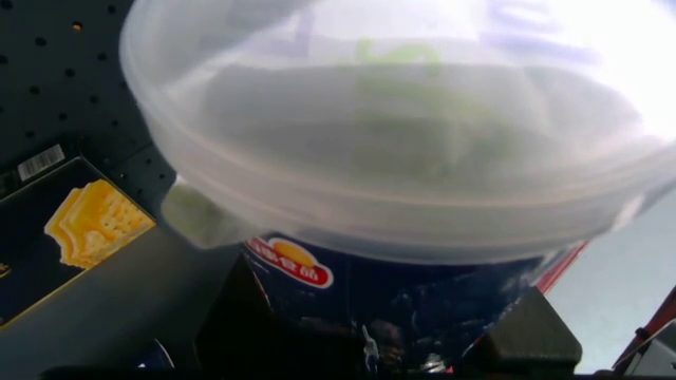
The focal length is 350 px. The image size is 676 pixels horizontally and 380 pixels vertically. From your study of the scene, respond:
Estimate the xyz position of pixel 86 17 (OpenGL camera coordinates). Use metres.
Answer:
(-0.162, 0.114, -0.226)

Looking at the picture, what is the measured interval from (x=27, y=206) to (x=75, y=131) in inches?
2.46

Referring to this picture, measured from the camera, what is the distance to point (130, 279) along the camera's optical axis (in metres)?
0.293

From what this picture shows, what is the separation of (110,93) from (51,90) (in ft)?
0.115

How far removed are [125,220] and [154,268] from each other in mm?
48

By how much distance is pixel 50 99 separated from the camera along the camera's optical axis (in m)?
0.239

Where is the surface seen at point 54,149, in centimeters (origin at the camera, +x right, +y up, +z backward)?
(-19.6, 3.1, -24.3)

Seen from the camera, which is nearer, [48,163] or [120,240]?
[48,163]

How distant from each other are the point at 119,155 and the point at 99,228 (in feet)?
0.204

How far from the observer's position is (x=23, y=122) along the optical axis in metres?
0.236

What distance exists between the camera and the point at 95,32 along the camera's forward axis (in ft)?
0.768

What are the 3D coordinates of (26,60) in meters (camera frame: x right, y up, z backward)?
(-0.194, 0.083, -0.219)

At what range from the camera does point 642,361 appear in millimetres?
324

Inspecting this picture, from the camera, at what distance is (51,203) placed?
0.243m

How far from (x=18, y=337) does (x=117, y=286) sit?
7.9 cm

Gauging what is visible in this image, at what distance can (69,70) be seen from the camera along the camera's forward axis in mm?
240

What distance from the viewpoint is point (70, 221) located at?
0.260 meters

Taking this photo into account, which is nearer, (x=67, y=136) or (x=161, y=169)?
(x=67, y=136)

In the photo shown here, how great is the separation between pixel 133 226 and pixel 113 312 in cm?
7.2

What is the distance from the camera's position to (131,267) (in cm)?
30.0

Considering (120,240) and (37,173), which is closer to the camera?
(37,173)
